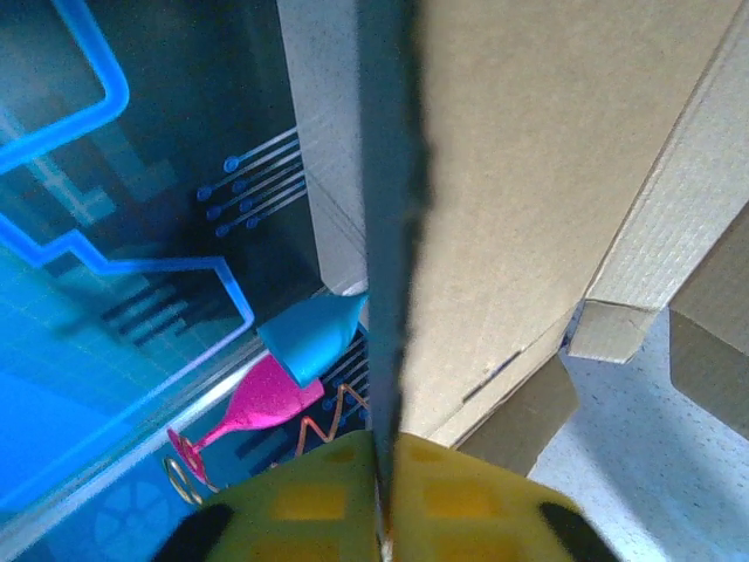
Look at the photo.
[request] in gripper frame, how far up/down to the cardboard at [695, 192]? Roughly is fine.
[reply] Move 3 centimeters up.
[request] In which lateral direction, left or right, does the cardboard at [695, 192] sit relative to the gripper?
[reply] Hmm, right.
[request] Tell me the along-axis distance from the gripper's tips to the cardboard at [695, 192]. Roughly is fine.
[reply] Around 10 centimeters forward.
